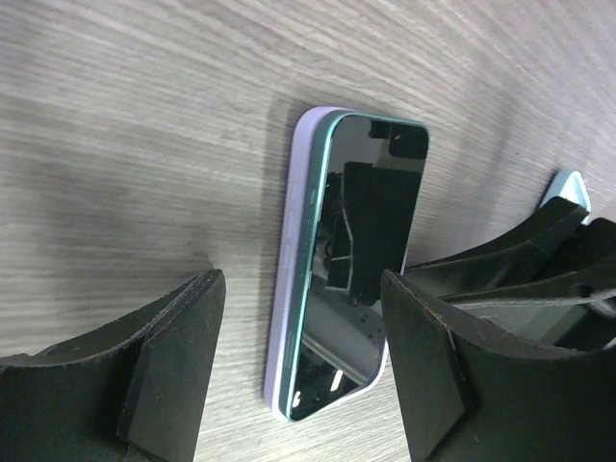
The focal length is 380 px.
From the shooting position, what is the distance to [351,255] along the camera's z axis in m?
0.17

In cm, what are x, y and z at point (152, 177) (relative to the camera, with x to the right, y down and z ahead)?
(-5.3, -1.9, 12.8)

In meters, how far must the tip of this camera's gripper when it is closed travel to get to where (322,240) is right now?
0.02

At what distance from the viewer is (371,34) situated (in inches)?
6.59

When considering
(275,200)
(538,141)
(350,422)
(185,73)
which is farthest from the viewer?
(538,141)

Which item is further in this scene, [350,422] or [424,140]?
[350,422]

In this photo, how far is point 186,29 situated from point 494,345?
0.13 metres

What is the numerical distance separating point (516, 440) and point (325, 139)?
109mm

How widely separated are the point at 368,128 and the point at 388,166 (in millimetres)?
23

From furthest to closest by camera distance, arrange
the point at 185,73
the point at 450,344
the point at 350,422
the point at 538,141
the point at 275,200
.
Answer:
the point at 538,141
the point at 350,422
the point at 275,200
the point at 185,73
the point at 450,344

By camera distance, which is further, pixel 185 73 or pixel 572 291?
pixel 572 291

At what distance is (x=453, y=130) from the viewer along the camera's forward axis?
22.3cm

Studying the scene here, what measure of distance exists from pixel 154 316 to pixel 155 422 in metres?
0.03

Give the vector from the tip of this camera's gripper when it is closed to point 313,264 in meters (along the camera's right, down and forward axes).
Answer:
(0.005, -0.005, 0.010)

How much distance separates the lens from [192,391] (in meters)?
0.11

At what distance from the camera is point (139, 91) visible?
119mm

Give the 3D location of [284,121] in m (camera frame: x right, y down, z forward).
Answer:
(-0.010, -0.045, 0.153)

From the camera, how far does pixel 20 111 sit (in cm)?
10.2

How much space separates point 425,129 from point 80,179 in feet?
0.47

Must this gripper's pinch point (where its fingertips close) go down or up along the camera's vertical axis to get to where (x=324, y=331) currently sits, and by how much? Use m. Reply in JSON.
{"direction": "down", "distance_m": 0.028}

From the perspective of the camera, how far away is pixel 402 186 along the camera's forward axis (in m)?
0.18

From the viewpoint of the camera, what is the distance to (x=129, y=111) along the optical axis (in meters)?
0.12

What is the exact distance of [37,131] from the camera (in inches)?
4.16

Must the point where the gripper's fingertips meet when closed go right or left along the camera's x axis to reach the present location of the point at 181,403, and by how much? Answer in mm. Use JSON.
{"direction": "left", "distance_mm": 31}

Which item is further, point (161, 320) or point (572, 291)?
point (572, 291)

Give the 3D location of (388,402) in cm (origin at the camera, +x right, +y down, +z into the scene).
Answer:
(5.5, 11.8, 26.1)

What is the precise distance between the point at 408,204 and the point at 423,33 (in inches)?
3.38
